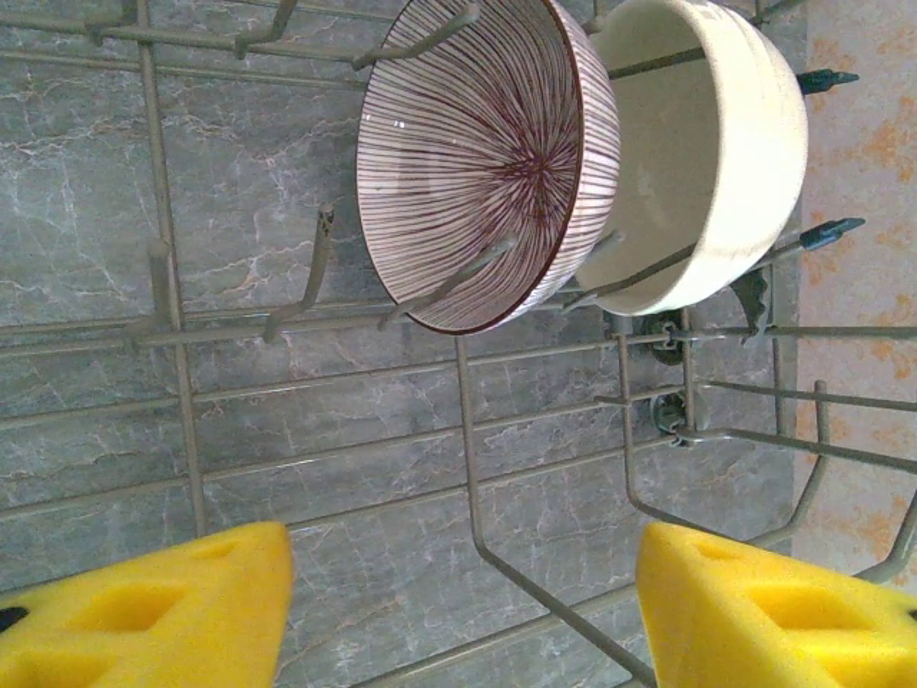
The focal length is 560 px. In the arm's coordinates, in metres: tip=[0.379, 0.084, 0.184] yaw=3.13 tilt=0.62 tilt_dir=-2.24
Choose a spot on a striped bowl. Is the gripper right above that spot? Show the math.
Striped bowl: pixel (489, 142)
Where the gripper would land: (314, 428)
Gap right in the picture ≈ 0.057 m
Gap up in the picture ≈ 0.115 m
Picture right, in the arm's axes = (cos(yaw), sin(yaw)) = (cos(3.13), sin(3.13)) = (-1.000, 0.012)
Picture up, in the arm's axes = (-sin(yaw), cos(yaw)) = (-0.012, -1.000)
Move = gap right × picture right + gap up × picture up = 0.057 × (-1.000, 0.012) + 0.115 × (-0.012, -1.000) = (-0.058, -0.114) m
Goal = tip + move = (0.379, 0.084) + (-0.058, -0.114) = (0.321, -0.030) m
Distance to move = √((-0.058)² + (-0.114)²) = 0.128 m
Lined up (within 0.02 m)? 0.128 ≥ 0.02, so no
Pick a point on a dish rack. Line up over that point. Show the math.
Dish rack: pixel (679, 414)
Where the gripper would land: (314, 428)
Gap right in the picture ≈ 0.193 m
Gap up in the picture ≈ -0.002 m
Picture right, in the arm's axes = (cos(yaw), sin(yaw)) = (cos(3.13), sin(3.13)) = (-1.000, 0.012)
Picture up, in the arm's axes = (-sin(yaw), cos(yaw)) = (-0.012, -1.000)
Move = gap right × picture right + gap up × picture up = 0.193 × (-1.000, 0.012) + (-0.002) × (-0.012, -1.000) = (-0.193, 0.004) m
Goal = tip + move = (0.379, 0.084) + (-0.193, 0.004) = (0.186, 0.088) m
Distance to move = √((-0.193)² + 0.004²) = 0.193 m
Lined up before the move (within 0.02 m)? 0.193 ≥ 0.02, so no
